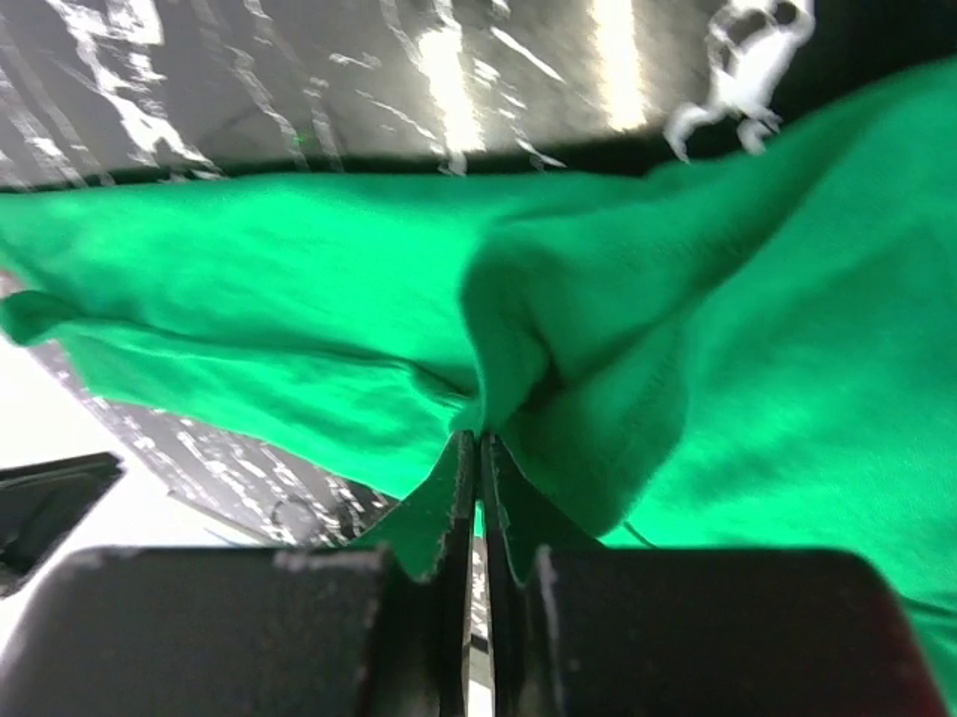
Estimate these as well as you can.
What's the lateral misalignment of the green cloth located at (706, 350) relative to the jaws? Use centimeters. Tell me briefly.

Looks like 5.8 cm to the right.

How far does the arm still need to advance before the fingertips are even with the green cloth? Use centimeters. Tell me briefly.

Approx. 1.6 cm.

